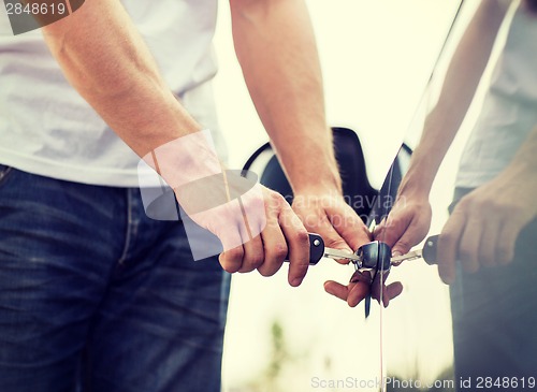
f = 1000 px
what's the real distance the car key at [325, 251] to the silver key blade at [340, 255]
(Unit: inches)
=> Estimated: 0.7 in.
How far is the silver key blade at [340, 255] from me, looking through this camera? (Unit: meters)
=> About 0.811 m from the camera.
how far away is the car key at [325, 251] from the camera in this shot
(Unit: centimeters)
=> Depth: 79.8 cm.
